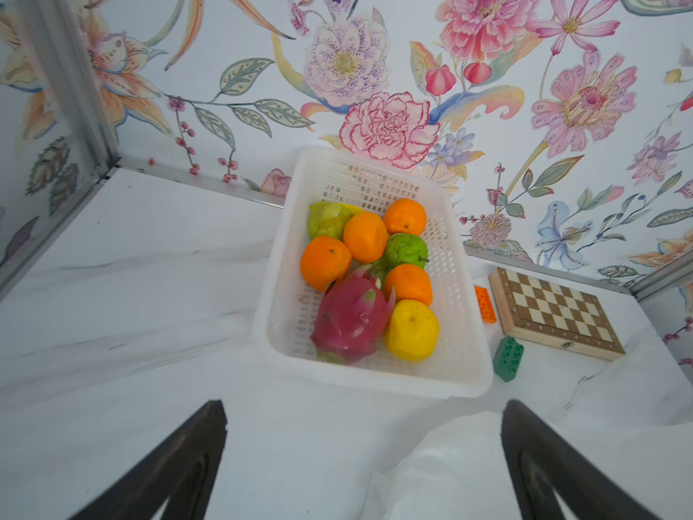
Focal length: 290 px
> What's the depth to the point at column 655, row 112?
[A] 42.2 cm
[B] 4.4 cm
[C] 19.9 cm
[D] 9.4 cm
A
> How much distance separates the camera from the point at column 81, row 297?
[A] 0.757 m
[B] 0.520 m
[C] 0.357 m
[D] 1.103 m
C
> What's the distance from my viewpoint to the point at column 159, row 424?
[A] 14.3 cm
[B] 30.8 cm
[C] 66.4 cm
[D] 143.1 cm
B
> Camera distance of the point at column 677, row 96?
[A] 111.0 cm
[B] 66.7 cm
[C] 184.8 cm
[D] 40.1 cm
D
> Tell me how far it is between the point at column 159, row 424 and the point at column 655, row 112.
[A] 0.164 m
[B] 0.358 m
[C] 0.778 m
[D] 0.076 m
C
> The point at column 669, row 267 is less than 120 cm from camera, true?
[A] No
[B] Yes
B
